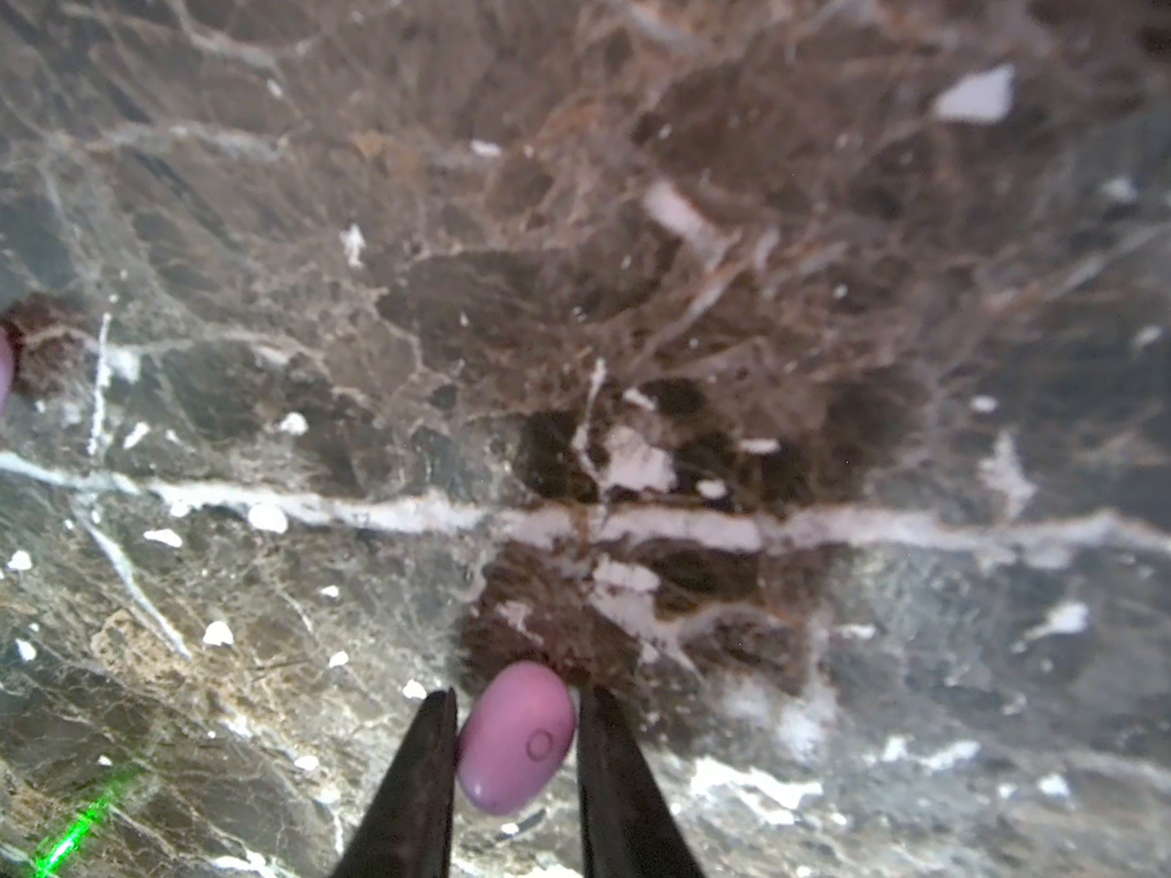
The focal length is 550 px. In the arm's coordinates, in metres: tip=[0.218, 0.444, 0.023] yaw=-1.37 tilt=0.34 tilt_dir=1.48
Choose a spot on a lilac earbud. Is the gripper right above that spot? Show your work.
Lilac earbud: at (515, 739)
Spot straight below the gripper: (506, 721)
Error right in the picture ≈ 0.004 m
Error up in the picture ≈ 0.006 m (measured parallel to the ground, though from here the point appears below the landing spot)
Picture right, in the arm's axes = (cos(yaw), sin(yaw)) = (cos(-1.37), sin(-1.37)) = (0.199, -0.980)
Picture up, in the arm's axes = (-sin(yaw), cos(yaw)) = (0.980, 0.199)
Move = error right × picture right + error up × picture up = 0.004 × (0.199, -0.980) + 0.006 × (0.980, 0.199) = (0.007, -0.003) m
Goal = tip + move = (0.218, 0.444) + (0.007, -0.003) = (0.225, 0.441) m
Distance to move = √(0.007² + (-0.003)²) = 0.008 m
Lined up (within 0.02 m)? 0.008 < 0.02, so yes
